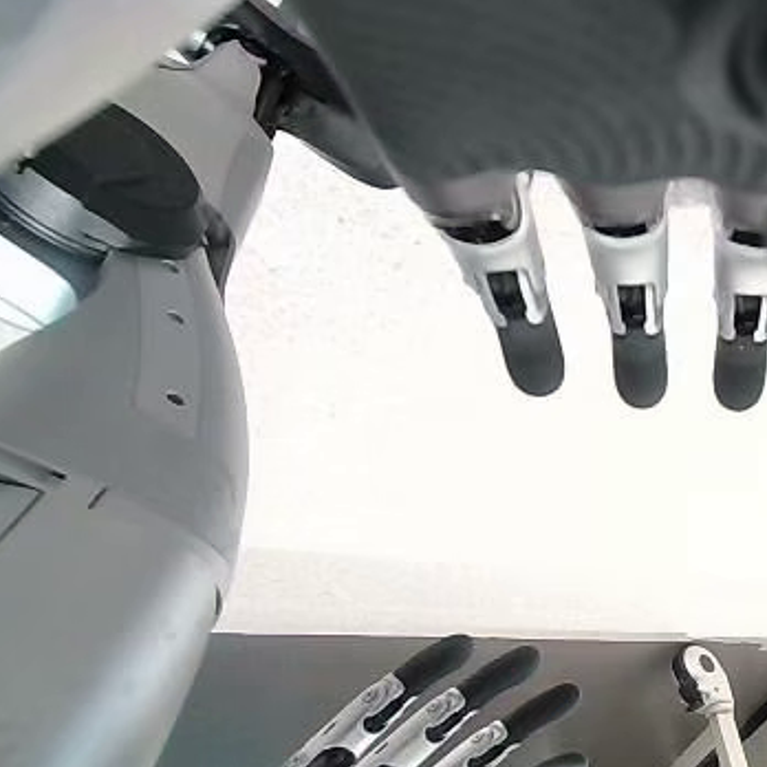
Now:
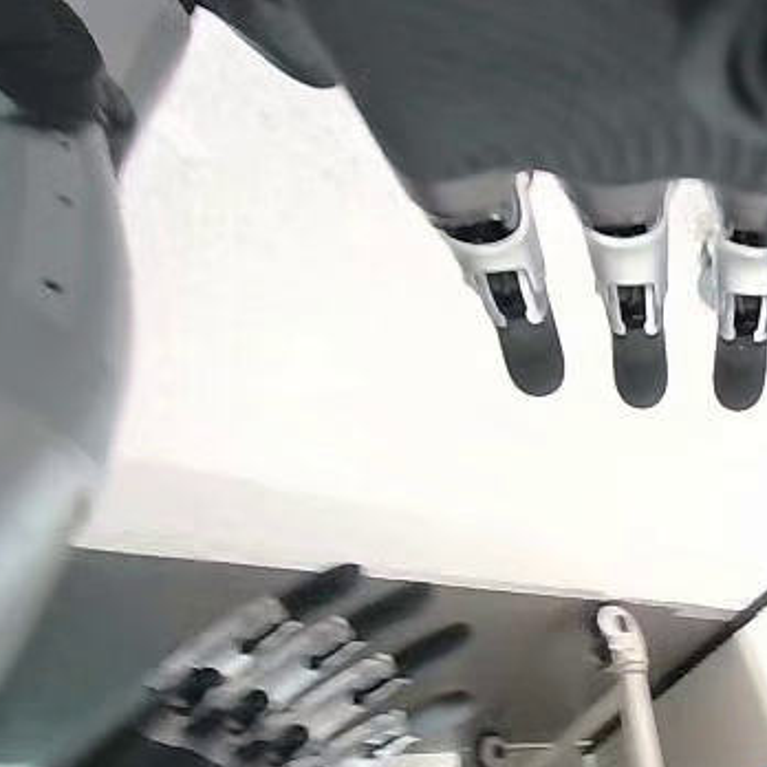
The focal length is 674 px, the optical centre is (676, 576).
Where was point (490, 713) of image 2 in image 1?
[584, 761]
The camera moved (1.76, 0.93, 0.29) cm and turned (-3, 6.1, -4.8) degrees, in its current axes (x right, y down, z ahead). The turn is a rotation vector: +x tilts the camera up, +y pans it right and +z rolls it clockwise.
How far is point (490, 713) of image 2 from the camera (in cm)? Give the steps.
Same point in image 1: (584, 761)
Lens distortion: small
Corrected for the turn = (584, 761) rotated by (3, -6.1, 4.8) degrees = (497, 716)
Parallax in x = 497 - 490 = 7 px, too small to triangulate
Estimated depth ≈ 176.0 cm
